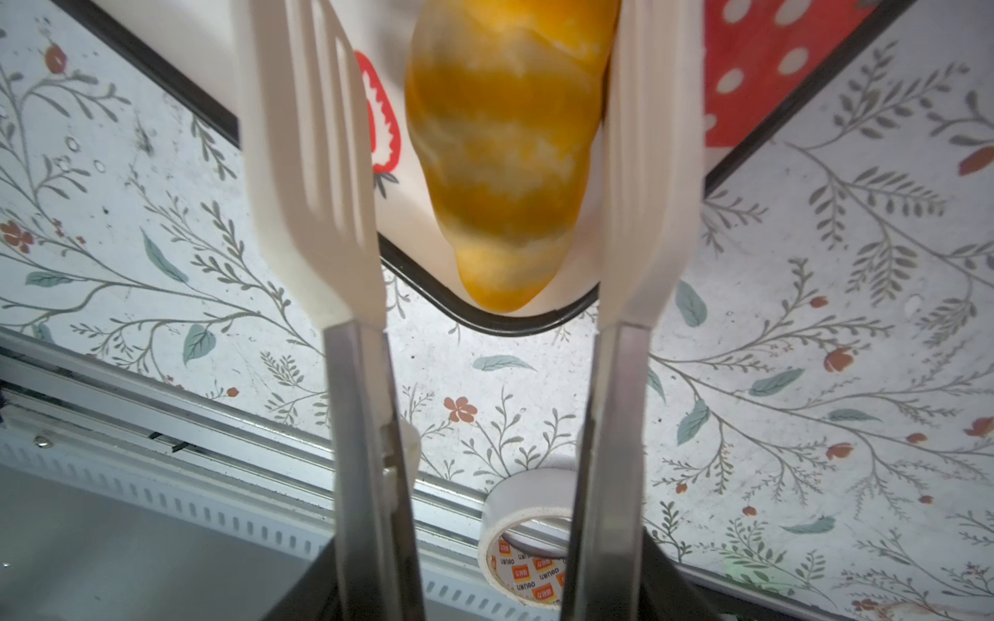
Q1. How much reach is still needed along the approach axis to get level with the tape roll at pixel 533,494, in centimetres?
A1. 6.5 centimetres more.

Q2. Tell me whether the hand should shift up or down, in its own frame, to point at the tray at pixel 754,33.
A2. In the gripper's own frame, pointing straight at the tray at pixel 754,33 requires the gripper to move up.

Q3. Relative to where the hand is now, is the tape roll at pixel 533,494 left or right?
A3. Right!

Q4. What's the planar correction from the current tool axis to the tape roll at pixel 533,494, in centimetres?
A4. The gripper should go 2.4 centimetres right and 8.9 centimetres down.

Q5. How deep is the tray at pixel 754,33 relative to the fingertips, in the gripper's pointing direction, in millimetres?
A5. 68 millimetres or so.

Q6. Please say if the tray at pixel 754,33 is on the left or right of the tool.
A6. Right for the tray at pixel 754,33.

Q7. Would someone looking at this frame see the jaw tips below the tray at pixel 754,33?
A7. Yes.

